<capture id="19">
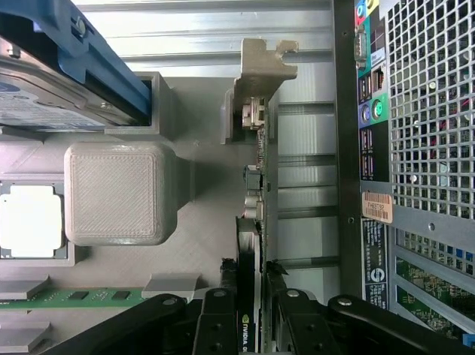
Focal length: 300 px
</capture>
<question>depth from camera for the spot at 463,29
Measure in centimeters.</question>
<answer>Around 11.9cm</answer>
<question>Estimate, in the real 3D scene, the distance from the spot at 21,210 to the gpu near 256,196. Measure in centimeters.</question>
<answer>Around 16.2cm</answer>
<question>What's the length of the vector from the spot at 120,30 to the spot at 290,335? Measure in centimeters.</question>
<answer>Around 23.4cm</answer>
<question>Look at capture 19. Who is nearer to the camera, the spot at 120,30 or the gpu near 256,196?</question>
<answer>The gpu near 256,196</answer>
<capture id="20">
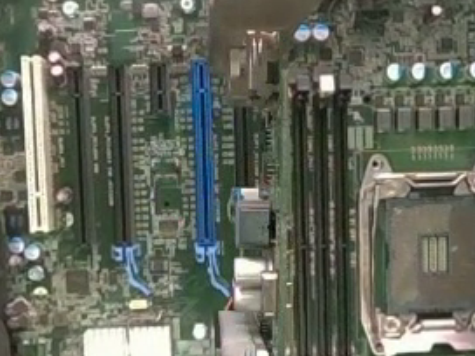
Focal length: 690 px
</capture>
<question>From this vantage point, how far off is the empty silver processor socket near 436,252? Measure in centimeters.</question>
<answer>Around 35.2cm</answer>
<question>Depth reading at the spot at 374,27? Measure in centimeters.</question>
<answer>Around 35.0cm</answer>
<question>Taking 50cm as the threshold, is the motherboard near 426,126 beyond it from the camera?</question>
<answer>No</answer>
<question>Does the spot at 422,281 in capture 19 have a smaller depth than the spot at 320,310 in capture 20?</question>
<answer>Yes</answer>
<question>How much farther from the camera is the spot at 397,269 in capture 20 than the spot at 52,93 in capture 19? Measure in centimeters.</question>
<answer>23.9cm</answer>
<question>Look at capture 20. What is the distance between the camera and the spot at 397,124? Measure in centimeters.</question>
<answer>Around 34.9cm</answer>
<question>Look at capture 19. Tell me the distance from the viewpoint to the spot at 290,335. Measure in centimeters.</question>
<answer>Around 7.9cm</answer>
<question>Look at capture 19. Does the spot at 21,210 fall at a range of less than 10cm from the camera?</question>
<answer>No</answer>
